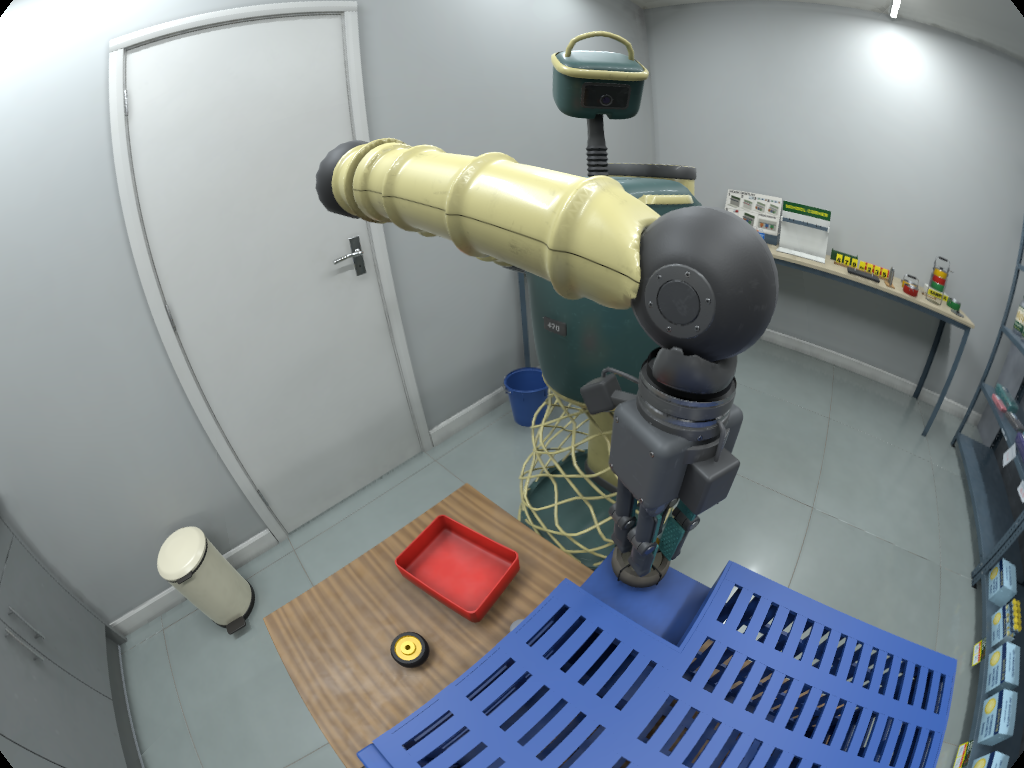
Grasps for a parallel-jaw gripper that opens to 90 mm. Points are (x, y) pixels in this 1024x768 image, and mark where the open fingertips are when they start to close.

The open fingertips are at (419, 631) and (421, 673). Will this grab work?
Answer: Yes

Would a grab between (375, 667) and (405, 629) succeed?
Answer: No

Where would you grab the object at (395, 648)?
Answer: [[393, 667], [430, 636]]

